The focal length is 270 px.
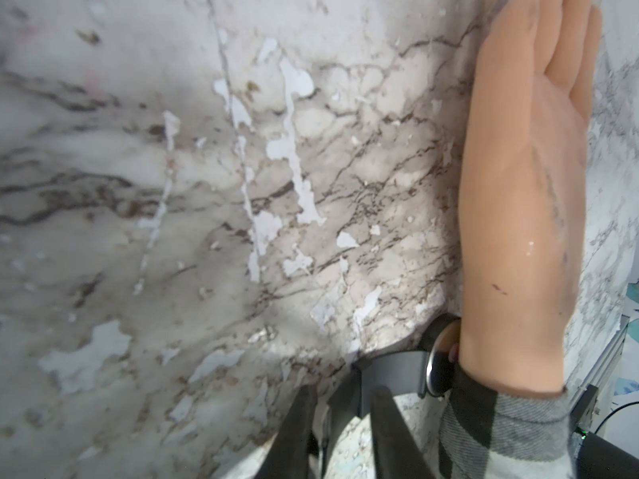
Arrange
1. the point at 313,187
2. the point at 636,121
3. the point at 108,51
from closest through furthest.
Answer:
1. the point at 108,51
2. the point at 313,187
3. the point at 636,121

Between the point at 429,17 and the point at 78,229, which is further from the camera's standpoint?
the point at 429,17

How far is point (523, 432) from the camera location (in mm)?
99

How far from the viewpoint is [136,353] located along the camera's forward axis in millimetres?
70

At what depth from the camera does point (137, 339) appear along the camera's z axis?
0.069 meters

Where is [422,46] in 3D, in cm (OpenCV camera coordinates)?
(3.9, -6.8, 10.0)

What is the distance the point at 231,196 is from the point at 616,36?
33.2 centimetres

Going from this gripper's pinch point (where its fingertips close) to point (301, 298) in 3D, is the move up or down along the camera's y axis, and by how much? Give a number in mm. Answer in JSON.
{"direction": "up", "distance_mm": 33}

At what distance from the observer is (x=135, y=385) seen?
2.79 inches

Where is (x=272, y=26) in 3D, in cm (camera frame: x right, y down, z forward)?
(-1.2, -5.3, 7.3)

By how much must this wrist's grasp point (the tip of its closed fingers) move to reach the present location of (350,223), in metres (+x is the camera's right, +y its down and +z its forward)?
(0.004, -0.057, 0.002)

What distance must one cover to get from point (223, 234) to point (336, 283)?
42mm

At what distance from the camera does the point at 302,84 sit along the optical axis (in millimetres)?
80

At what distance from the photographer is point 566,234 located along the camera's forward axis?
0.094 m

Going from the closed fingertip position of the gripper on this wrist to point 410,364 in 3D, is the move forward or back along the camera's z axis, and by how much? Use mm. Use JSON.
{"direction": "forward", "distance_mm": 26}

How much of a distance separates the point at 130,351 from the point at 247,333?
0.092 feet

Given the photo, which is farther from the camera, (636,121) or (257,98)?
(636,121)

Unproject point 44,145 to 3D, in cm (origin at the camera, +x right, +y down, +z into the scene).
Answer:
(-5.2, -1.7, 5.7)

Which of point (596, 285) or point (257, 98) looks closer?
point (257, 98)

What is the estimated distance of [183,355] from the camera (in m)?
0.075

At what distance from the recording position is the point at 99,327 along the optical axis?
6.5 centimetres

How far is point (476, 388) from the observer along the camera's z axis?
0.359ft

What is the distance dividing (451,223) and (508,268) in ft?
0.129

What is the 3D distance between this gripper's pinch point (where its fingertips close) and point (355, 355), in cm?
1.8

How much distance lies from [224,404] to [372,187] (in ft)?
0.270

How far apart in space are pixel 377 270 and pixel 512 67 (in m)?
0.079

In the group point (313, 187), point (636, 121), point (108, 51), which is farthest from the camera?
point (636, 121)
